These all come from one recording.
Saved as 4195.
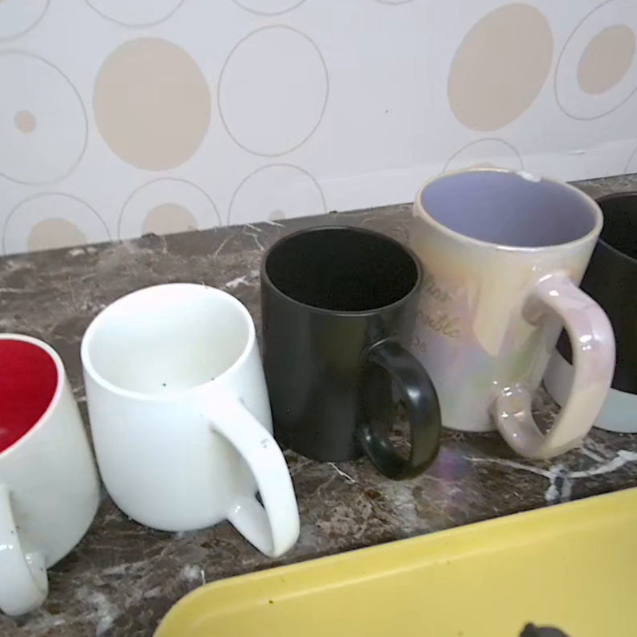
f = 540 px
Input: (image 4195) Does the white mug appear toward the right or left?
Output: Left.
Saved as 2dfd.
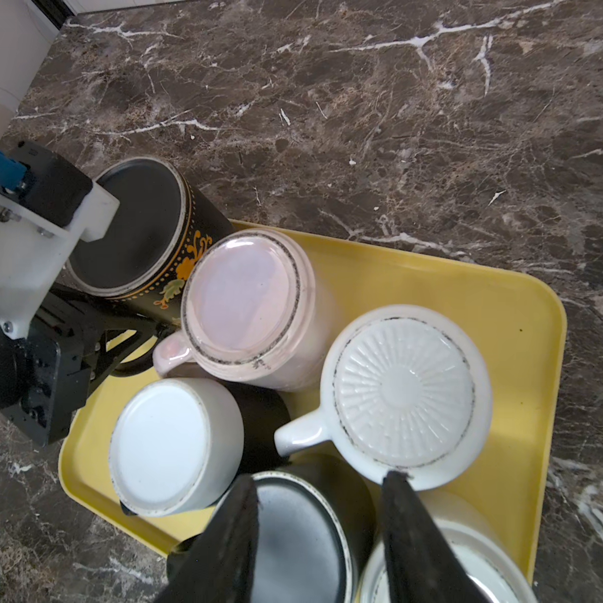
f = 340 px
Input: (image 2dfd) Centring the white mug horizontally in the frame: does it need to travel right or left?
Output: Left.
